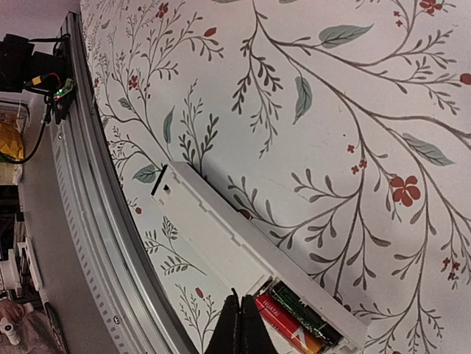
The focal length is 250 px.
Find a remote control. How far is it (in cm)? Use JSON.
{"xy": [221, 236], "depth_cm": 12.8}
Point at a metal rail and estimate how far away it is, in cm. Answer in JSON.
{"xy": [88, 221], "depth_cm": 26.0}
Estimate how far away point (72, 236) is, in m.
0.291
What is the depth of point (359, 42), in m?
0.111
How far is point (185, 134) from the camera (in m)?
0.174
